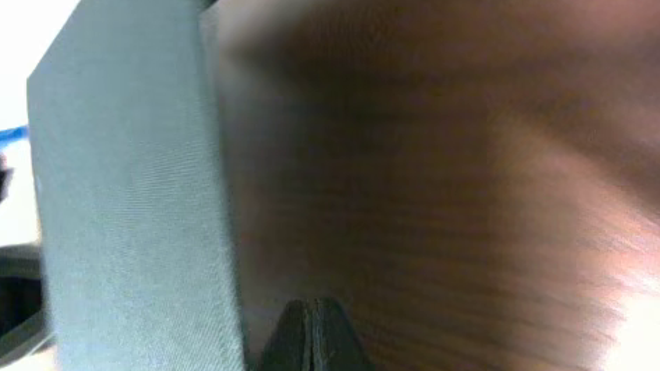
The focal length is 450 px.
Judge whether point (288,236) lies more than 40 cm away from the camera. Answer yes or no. No.
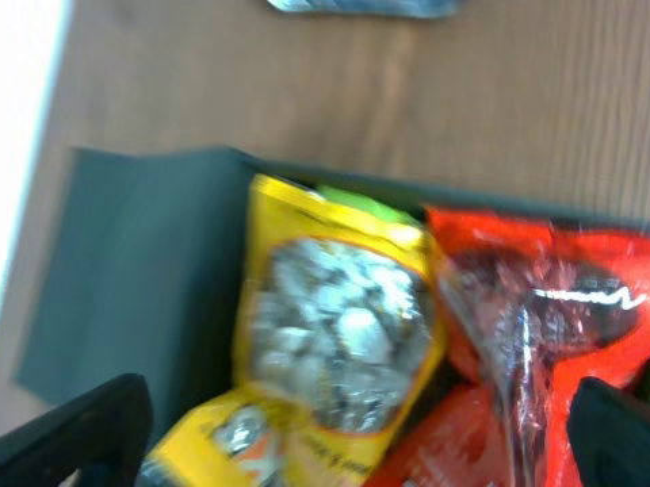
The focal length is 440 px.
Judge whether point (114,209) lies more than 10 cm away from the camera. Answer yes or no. Yes.
